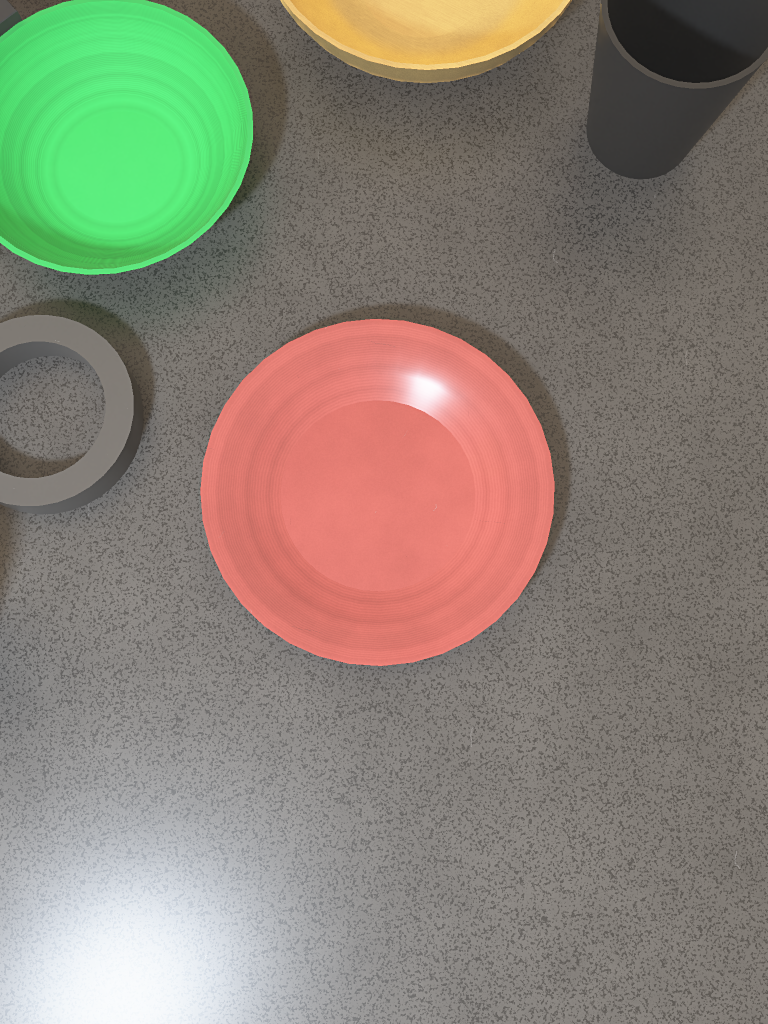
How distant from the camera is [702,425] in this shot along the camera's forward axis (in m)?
0.60

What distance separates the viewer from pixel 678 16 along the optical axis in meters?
0.58

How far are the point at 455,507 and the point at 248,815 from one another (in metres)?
0.20

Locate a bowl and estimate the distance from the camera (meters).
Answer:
(116,135), 0.630 meters

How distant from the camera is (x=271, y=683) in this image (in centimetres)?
57.6

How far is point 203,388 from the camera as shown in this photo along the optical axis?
606mm

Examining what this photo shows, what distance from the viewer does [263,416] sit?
588 mm

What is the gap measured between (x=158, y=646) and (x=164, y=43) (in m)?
0.34

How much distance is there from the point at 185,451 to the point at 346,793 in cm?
20.5

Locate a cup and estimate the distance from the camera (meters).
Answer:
(677, 46), 0.601 meters

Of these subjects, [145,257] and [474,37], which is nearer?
[145,257]

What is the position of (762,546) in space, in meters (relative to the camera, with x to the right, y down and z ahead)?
(0.206, 0.019, 0.588)

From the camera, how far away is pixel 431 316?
24.13 inches

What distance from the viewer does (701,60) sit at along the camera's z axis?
59.7cm

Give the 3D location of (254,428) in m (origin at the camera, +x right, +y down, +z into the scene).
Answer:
(-0.070, -0.045, 0.586)

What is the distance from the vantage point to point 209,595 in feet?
1.92

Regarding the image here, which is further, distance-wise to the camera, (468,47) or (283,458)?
(468,47)

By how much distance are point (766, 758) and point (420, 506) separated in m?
0.23
